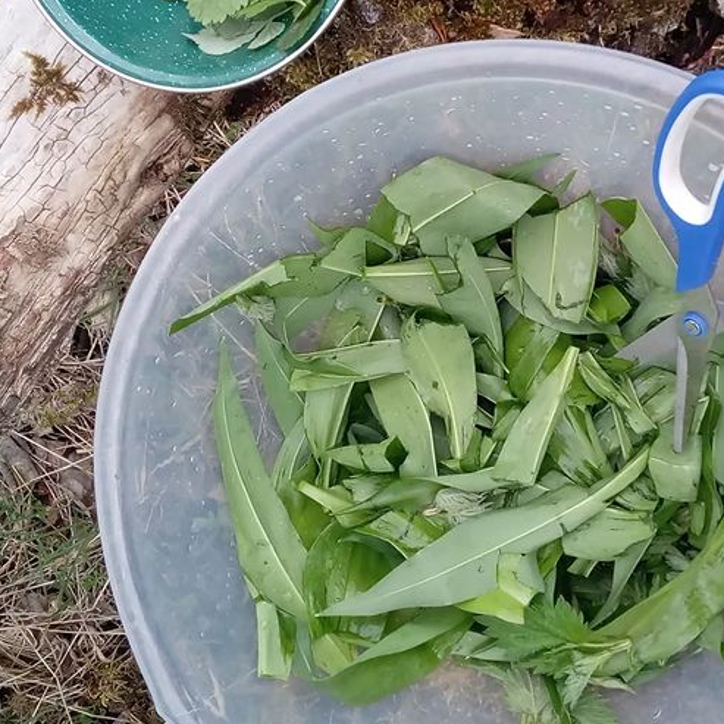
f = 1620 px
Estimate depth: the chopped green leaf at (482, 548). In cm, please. around 74.2 centimeters
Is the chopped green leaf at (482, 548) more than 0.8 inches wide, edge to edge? yes
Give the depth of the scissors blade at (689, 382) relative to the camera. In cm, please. around 73.1 centimeters
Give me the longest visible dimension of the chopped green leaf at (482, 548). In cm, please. around 16.0 centimeters
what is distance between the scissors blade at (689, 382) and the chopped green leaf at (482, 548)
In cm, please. around 12.1 centimeters
